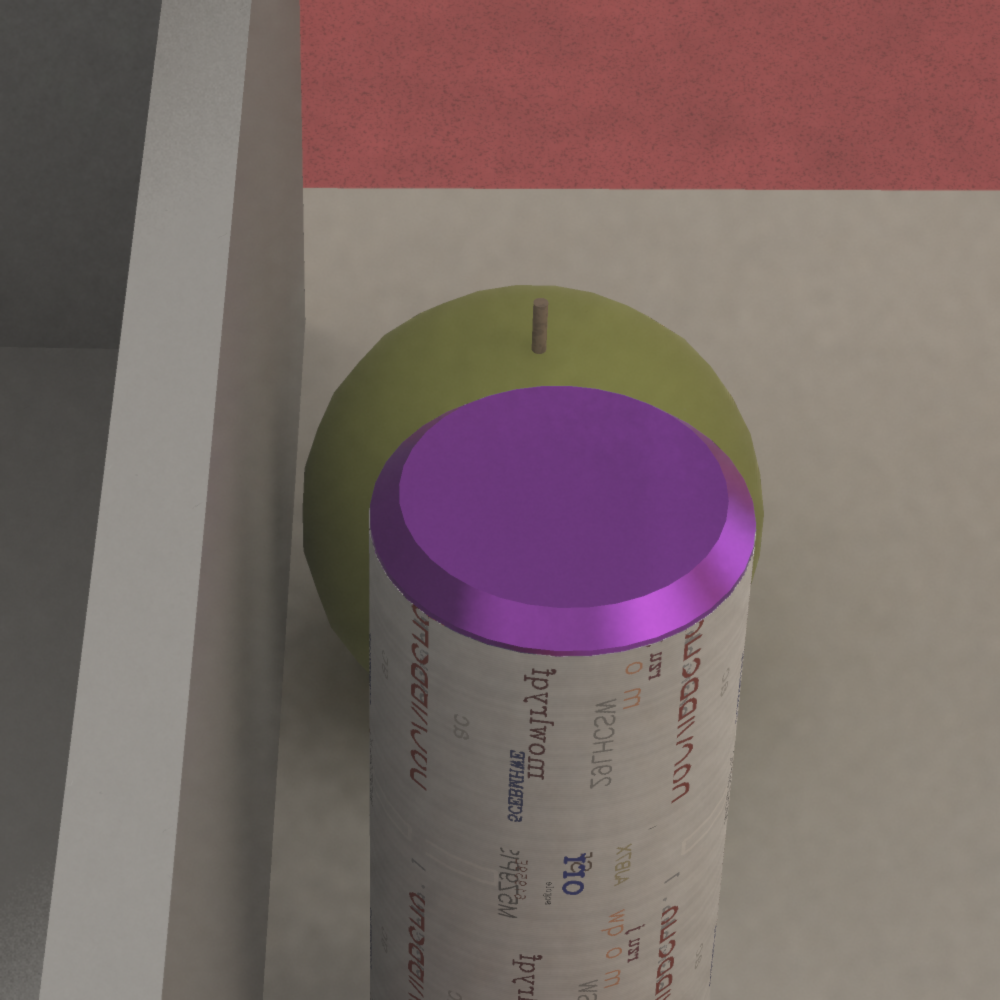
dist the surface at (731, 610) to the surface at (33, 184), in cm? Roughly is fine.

24 cm.

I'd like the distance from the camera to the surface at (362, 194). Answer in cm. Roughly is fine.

74 cm.

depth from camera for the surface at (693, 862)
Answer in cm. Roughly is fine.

50 cm.

